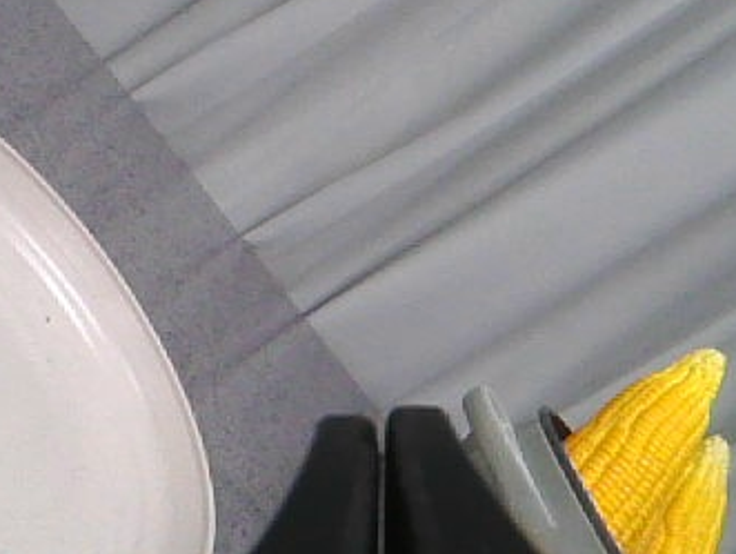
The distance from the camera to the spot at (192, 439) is 16.3 inches.
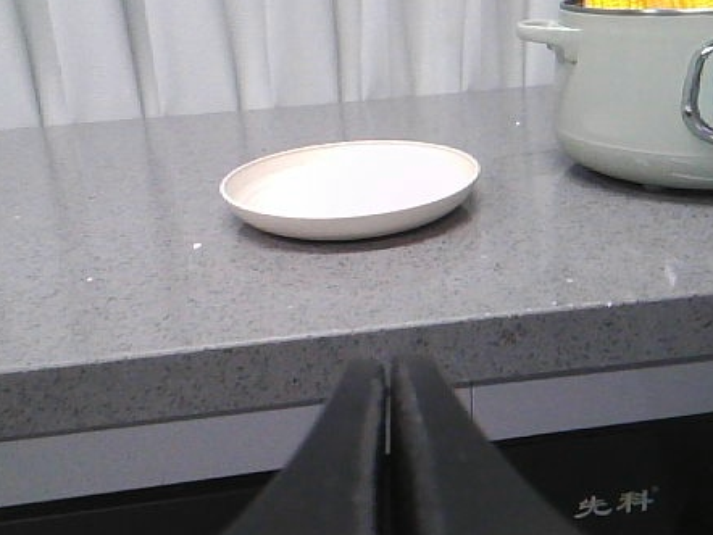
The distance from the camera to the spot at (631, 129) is 21.9 inches.
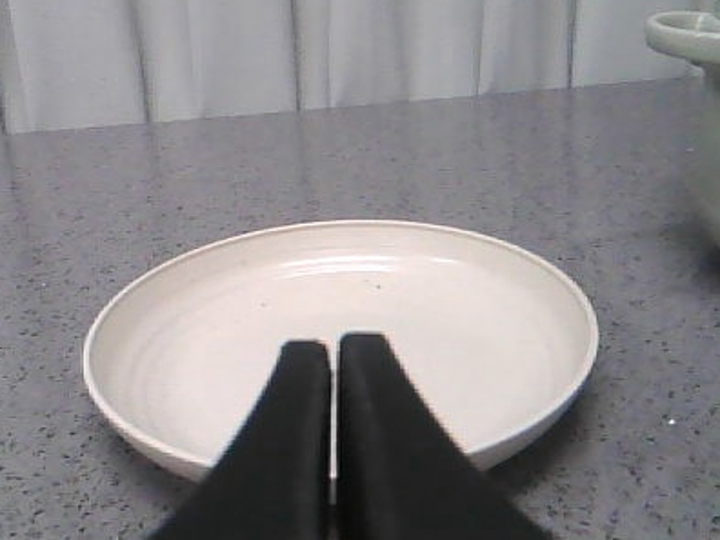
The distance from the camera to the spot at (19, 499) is 12.3 inches.
